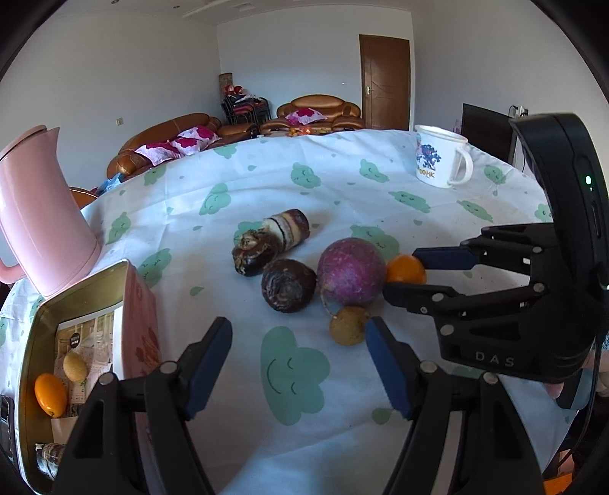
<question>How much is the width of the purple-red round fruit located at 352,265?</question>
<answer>0.047 metres.</answer>
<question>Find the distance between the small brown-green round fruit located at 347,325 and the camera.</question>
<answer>0.136 metres.</answer>
